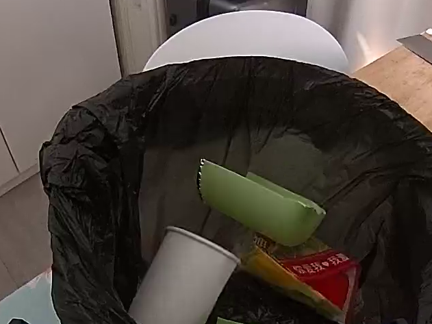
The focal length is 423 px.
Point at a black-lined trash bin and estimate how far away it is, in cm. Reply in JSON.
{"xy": [98, 144], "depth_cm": 24.3}
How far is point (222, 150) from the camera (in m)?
0.341
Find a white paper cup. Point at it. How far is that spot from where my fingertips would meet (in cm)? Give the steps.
Where the fingertips would meet: at (204, 315), depth ≈ 13.1 cm
White paper cup: at (184, 291), depth ≈ 29.5 cm
Ahead = object depth - fingertip depth = 29.5 - 13.1 = 16.4 cm
Right of the fingertips ≈ -1.5 cm
Down from the fingertips ≈ 2.6 cm
Straight-line distance = sqrt(ahead^2 + right^2 + down^2) = sqrt(16.4^2 + (-1.5)^2 + 2.6^2) = 16.7 cm
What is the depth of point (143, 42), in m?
1.344
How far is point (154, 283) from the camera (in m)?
0.302
